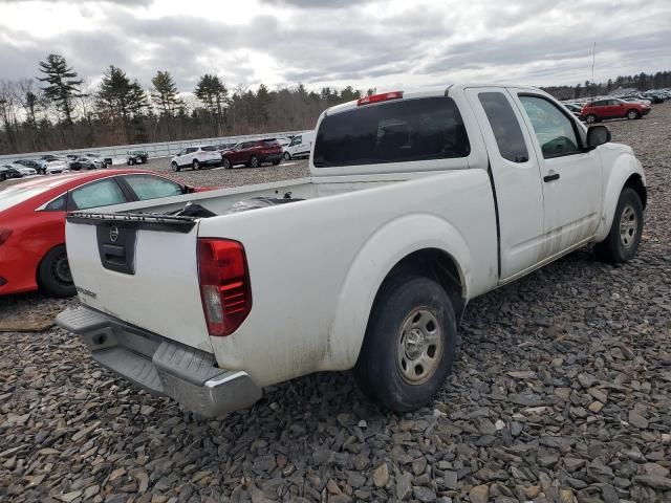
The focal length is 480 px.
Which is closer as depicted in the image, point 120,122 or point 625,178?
point 625,178

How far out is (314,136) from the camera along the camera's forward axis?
455 centimetres

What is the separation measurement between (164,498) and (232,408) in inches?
28.6

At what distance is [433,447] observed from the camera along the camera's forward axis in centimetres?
258

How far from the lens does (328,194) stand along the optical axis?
173 inches

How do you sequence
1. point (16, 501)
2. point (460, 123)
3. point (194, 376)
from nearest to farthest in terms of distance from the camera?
1. point (194, 376)
2. point (16, 501)
3. point (460, 123)

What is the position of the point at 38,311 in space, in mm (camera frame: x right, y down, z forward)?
(-3359, 681, 5430)

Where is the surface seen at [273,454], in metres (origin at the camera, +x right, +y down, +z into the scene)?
(-0.34, 1.12, 2.65)

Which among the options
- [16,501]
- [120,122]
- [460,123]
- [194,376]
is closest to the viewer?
[194,376]

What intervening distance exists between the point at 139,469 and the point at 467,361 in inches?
87.6

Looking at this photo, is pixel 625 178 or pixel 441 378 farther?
pixel 625 178

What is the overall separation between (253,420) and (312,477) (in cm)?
67

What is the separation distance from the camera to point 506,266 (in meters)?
3.46

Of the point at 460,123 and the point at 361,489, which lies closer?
the point at 361,489

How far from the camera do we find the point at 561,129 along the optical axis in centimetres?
425

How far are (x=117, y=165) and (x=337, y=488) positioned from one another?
53.4 metres

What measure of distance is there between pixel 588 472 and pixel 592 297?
7.92 ft

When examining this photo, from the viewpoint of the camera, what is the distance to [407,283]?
9.05 ft

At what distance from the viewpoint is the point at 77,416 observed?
10.7ft

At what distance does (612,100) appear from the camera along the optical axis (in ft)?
119

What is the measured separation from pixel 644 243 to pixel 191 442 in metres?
5.61

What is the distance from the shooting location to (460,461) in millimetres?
2461

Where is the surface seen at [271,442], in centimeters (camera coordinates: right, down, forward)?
(-37, 110, 275)
